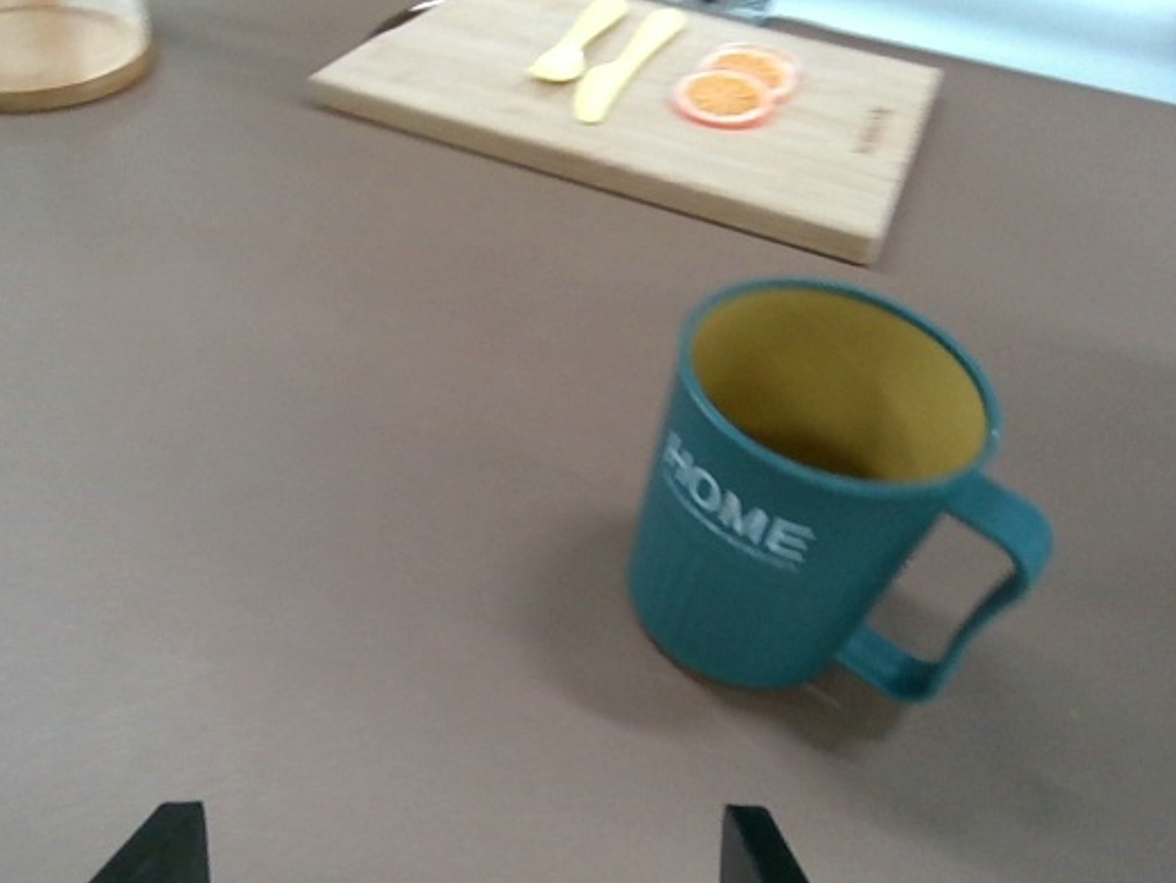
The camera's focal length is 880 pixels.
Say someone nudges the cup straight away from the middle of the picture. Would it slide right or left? right
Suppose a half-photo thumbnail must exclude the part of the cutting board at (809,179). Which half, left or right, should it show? left
